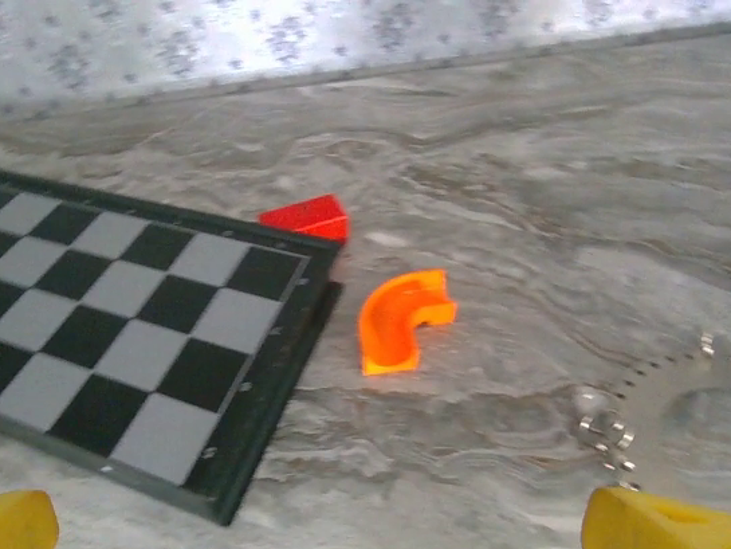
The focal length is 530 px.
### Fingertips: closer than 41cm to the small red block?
yes

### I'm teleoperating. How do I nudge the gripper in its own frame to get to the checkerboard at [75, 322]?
left by 14.4cm; down by 6.4cm; forward by 21.3cm

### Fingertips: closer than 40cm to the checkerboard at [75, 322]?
yes

